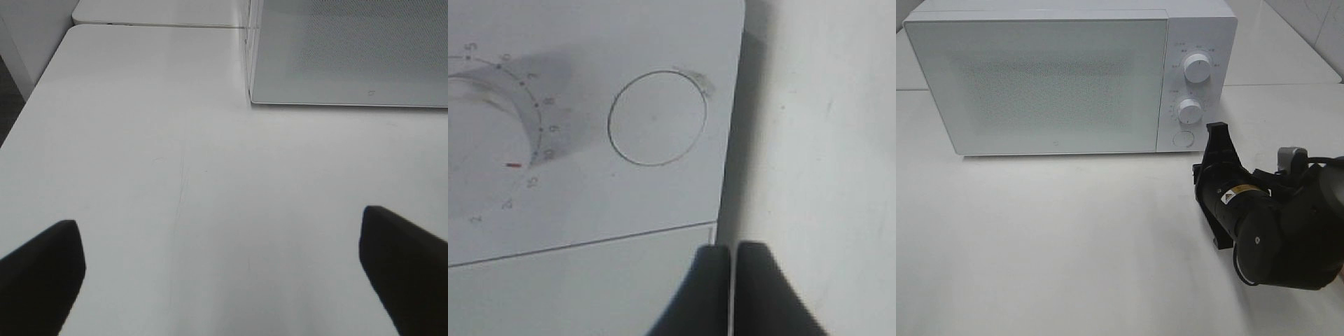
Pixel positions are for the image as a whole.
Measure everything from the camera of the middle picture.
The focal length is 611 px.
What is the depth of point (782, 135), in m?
0.220
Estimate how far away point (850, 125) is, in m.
0.185
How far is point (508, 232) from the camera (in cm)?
20.2
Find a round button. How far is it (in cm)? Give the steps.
Position in the image: (656, 118)
Opposite edges: (621, 155), (692, 84)
Apparent size = sqrt((692 - 621)^2 + (155 - 84)^2) = 100 px
Physical size ≈ 3.4 cm
Distance from the camera = focal length * physical size / apparent size = 611 * 3.4 / 100 = 20.8 cm
